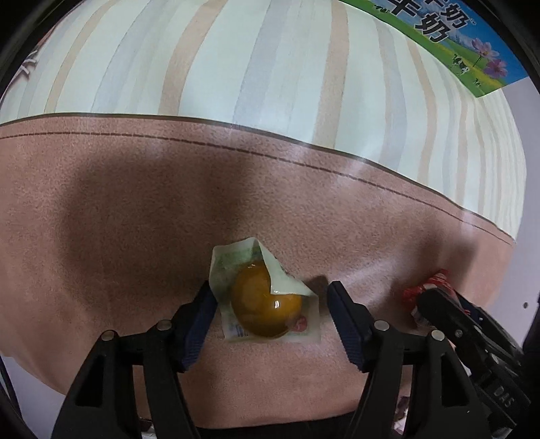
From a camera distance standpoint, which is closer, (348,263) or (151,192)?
(151,192)

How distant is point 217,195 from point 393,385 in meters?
0.109

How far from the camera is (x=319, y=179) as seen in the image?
0.109 meters

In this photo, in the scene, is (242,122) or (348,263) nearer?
(242,122)

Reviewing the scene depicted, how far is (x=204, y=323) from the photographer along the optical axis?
3.52 inches

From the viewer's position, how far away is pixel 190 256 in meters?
0.105

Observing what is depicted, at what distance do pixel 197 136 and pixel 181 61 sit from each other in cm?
4.6

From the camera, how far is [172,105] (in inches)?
3.23

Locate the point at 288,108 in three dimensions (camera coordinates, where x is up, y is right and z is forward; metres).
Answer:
(0.062, 0.008, 0.094)

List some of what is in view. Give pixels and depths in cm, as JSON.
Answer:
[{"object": "tablecloth", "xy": [135, 220], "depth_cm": 9.4}, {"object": "yolk-coloured snack", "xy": [267, 304], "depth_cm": 9.2}]

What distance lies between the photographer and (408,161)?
0.383 ft

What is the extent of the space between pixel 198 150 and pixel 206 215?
3.4cm

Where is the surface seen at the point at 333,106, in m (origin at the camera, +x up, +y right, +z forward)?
(0.068, 0.034, 0.098)

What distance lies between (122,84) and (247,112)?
0.077 meters

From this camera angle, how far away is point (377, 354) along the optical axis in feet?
0.197

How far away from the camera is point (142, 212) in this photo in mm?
95

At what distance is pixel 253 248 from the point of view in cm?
10.8
